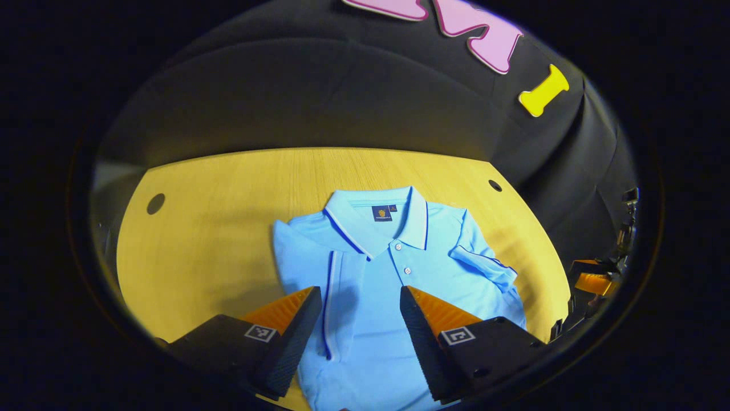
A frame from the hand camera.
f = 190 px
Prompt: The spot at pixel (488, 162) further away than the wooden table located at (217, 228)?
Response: yes

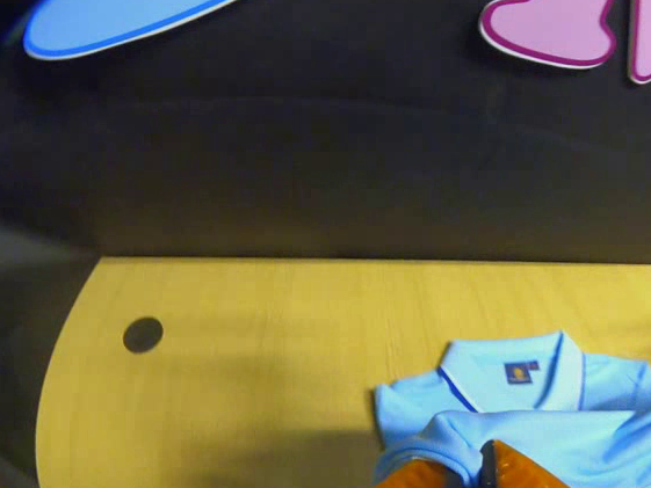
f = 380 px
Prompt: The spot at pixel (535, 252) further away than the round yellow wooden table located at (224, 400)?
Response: yes

